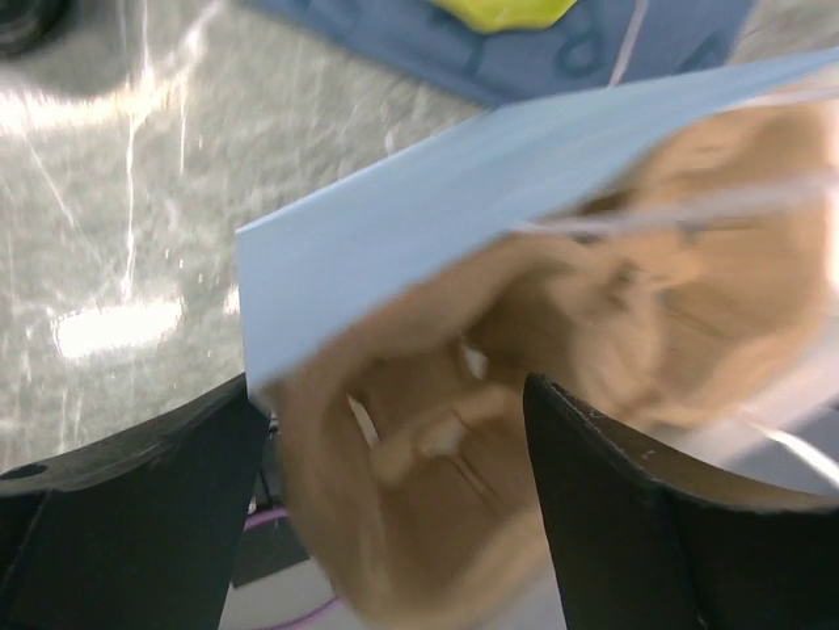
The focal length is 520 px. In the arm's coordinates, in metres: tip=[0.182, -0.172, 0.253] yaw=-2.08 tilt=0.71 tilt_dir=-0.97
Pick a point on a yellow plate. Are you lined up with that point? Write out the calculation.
Yellow plate: pixel (534, 19)
Spot straight below the gripper: (291, 260)
Gap right in the image ≈ 0.173 m
Gap up in the image ≈ 0.169 m
Image right, in the arm's axes = (cos(yaw), sin(yaw)) = (cos(-2.08), sin(-2.08)) = (-0.487, -0.873)
Image up, in the arm's axes = (-sin(yaw), cos(yaw)) = (0.873, -0.487)
Move = gap right × image right + gap up × image up = 0.173 × (-0.487, -0.873) + 0.169 × (0.873, -0.487) = (0.063, -0.233) m
Goal = tip + move = (0.182, -0.172) + (0.063, -0.233) = (0.245, -0.405) m
Distance to move = √(0.063² + (-0.233)²) = 0.241 m
Lined up (within 0.02 m)? 0.241 ≥ 0.02, so no
